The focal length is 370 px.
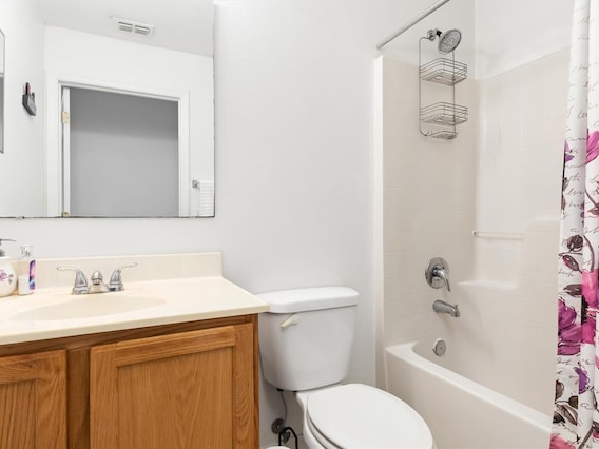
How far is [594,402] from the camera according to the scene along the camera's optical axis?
2.98ft

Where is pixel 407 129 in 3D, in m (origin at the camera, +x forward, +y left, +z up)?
(1.85, -0.54, 0.48)

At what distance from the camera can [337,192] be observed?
1719mm

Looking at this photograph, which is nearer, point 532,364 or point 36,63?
point 36,63

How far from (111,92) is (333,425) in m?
1.32

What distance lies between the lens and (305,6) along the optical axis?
1.63m

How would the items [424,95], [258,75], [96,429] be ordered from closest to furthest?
1. [96,429]
2. [258,75]
3. [424,95]

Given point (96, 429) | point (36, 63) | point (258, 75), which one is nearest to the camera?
point (96, 429)

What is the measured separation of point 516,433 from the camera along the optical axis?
3.87 feet

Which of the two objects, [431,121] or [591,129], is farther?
[431,121]

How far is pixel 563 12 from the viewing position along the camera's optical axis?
177 centimetres

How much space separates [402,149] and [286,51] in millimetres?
714

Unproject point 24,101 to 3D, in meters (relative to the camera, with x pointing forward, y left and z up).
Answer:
(1.20, 0.89, 0.40)

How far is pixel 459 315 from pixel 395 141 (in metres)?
0.93

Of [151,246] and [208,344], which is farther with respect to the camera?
[151,246]

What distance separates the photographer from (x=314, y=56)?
5.45 feet

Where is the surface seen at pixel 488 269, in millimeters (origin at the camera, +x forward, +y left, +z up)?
(2040, -1041, -246)

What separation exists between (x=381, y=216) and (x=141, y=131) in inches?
43.1

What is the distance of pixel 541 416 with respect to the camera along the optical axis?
116cm

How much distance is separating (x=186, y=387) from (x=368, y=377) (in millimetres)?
1122

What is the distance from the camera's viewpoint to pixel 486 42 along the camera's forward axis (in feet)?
6.99

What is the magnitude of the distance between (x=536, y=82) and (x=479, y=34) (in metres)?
0.52

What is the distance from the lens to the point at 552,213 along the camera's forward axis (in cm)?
178
